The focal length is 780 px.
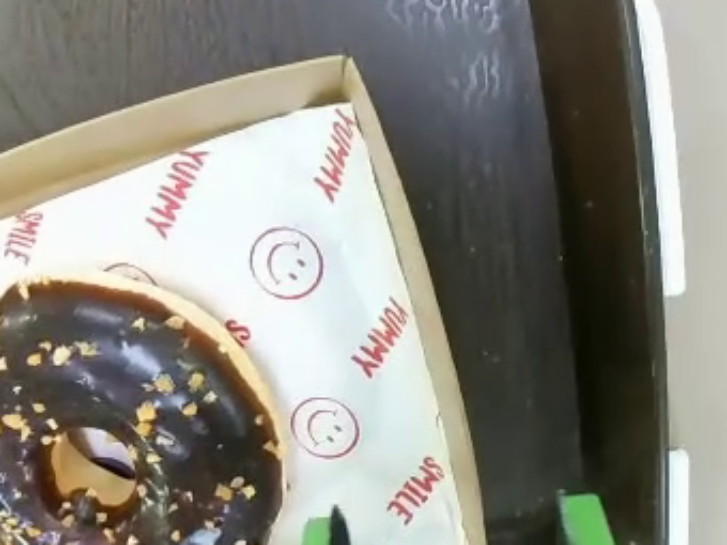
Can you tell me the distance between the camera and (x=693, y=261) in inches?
15.88

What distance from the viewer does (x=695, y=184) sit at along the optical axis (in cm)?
39.0

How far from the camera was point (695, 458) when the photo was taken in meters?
0.44

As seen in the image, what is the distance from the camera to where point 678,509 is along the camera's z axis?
0.45m

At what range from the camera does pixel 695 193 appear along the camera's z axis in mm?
391
